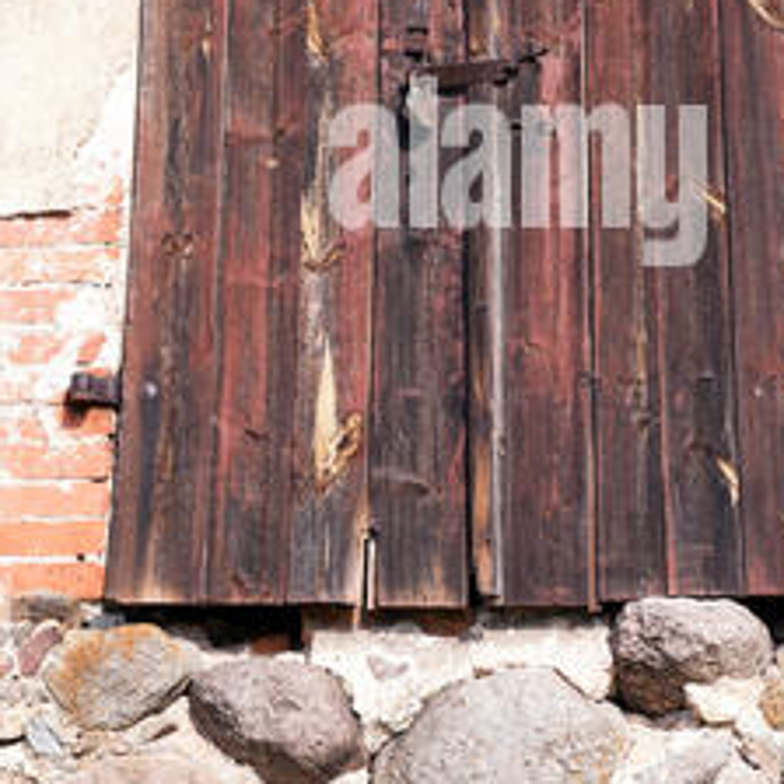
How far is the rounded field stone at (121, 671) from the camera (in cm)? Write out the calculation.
Edges: (44, 678), (191, 678)
True size: about 26.3 cm
Size in pixels = 191 - 44 = 147 px
Focal length: about 2070 px
Depth = focal length * true size / size in pixels = 2070 * 26.3 / 147 = 370.3 cm
